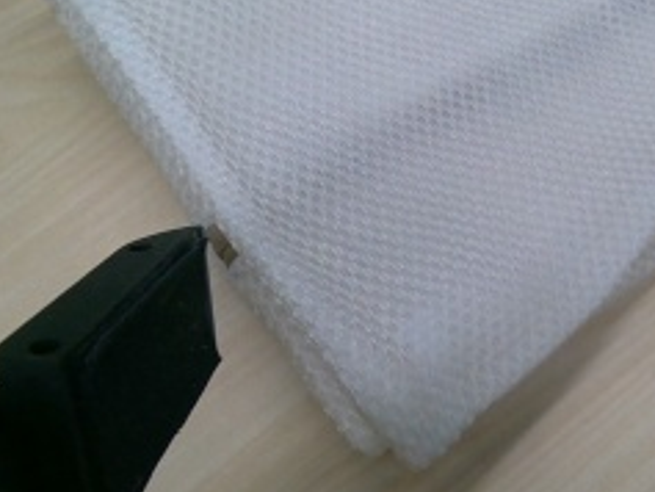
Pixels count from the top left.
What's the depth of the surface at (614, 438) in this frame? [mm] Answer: The surface at (614, 438) sits about 165 millimeters away.
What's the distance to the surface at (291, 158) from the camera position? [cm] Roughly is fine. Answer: Looks like 18 centimeters.
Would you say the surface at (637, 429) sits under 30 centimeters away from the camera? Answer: Yes
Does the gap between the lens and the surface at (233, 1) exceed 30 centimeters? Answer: No
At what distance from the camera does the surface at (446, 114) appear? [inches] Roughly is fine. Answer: Somewhere near 7 inches.
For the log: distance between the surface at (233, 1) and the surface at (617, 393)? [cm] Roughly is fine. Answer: roughly 17 centimeters
